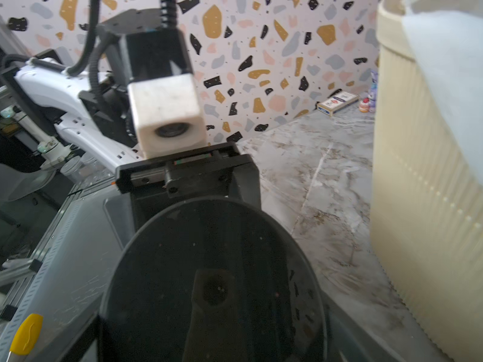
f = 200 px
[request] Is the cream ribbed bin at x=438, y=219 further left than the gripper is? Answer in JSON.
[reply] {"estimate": false}
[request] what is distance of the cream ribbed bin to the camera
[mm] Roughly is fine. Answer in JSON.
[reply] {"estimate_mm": 157}
